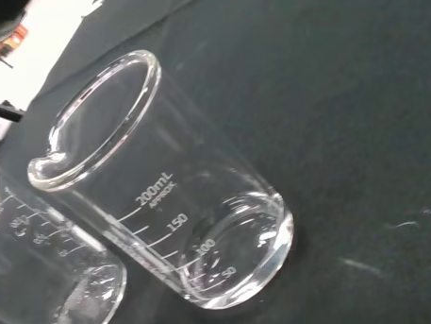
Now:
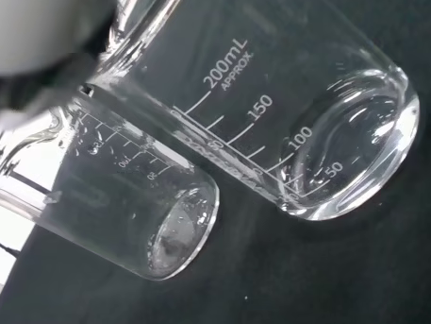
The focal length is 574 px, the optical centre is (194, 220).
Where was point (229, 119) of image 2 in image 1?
[152, 228]
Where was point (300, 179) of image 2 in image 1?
[202, 277]
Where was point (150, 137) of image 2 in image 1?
[71, 223]
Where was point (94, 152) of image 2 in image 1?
[21, 234]
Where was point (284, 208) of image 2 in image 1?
[186, 297]
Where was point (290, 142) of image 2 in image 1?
[198, 249]
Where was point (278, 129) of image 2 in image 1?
[189, 239]
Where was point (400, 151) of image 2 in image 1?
[277, 260]
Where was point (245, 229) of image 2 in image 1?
[149, 309]
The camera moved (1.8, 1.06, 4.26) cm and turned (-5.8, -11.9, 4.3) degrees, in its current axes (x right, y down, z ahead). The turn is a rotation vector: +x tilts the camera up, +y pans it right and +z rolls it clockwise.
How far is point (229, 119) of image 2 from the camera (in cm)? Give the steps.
Same point in image 1: (152, 228)
Lens distortion: small
Corrected for the turn = (152, 228) rotated by (5.8, 11.9, -4.3) degrees = (270, 168)
Shift in y = 168 - 119 = 49 px
Pixels from centre = 168 - 220 = -52 px
Depth = (focal length * move down - pixels from centre * move ahead) / shift = (574 * 1.06 - (-52) * 4.26) / 49 = (608.44 - (-221.52)) / 49 = 829.96 / 49 = 16.9 cm
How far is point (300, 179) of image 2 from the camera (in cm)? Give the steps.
Same point in image 1: (202, 277)
Lens distortion: small
Corrected for the turn = (202, 277) rotated by (5.8, 11.9, -4.3) degrees = (325, 214)
Shift in y = 214 - 179 = 35 px
Pixels from centre = 214 - 220 = -6 px
Depth = (focal length * move down - pixels from centre * move ahead) / shift = (574 * 1.06 - (-6) * 4.26) / 35 = (608.44 - (-25.56)) / 35 = 634 / 35 = 18.1 cm
